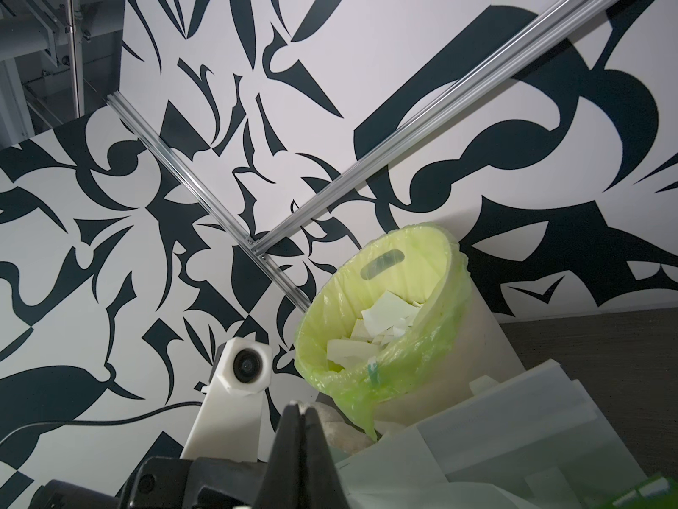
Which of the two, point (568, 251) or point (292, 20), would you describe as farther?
point (568, 251)

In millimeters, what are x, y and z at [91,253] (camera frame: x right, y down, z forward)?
(-562, -2, 589)

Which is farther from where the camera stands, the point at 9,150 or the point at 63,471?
the point at 9,150

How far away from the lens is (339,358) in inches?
17.56

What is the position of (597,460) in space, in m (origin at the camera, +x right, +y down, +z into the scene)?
(0.179, 0.134, 0.218)

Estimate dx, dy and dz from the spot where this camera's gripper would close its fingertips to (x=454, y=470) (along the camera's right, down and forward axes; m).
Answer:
(0.098, 0.106, 0.138)

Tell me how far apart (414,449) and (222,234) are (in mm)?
722

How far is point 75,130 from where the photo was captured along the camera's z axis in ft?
2.056

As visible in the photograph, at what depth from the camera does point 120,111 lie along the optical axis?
27.53 inches

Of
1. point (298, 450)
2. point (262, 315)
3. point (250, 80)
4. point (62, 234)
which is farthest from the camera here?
point (262, 315)

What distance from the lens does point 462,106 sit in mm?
409

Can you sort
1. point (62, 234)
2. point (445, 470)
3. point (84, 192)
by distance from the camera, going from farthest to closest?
point (84, 192), point (62, 234), point (445, 470)

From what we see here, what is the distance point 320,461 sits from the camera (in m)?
0.068

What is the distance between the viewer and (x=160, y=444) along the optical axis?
59.2 cm

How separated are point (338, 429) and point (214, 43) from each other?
693mm

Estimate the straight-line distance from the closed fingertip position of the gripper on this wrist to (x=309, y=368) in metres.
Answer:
0.288

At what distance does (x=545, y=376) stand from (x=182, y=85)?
755mm

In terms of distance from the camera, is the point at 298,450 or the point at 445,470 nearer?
the point at 298,450

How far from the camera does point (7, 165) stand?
530mm

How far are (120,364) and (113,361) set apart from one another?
0.055ft

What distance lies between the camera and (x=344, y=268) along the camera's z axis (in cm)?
52.6

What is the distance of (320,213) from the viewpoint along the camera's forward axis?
0.672m

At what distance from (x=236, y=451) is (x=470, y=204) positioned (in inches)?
19.42

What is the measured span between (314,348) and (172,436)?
1.488 ft

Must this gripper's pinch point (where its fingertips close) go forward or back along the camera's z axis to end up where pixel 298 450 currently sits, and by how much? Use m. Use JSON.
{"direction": "back", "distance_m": 0.023}

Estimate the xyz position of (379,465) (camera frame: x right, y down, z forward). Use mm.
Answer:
(34, 173, 254)

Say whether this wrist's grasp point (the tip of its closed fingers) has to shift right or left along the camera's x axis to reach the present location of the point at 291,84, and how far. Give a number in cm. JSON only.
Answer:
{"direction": "left", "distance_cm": 7.7}
